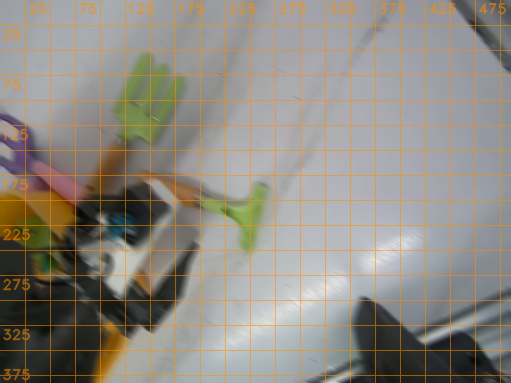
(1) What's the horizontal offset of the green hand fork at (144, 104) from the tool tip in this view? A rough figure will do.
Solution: left by 4 inches
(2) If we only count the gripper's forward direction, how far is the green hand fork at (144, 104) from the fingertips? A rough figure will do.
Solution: 11 inches
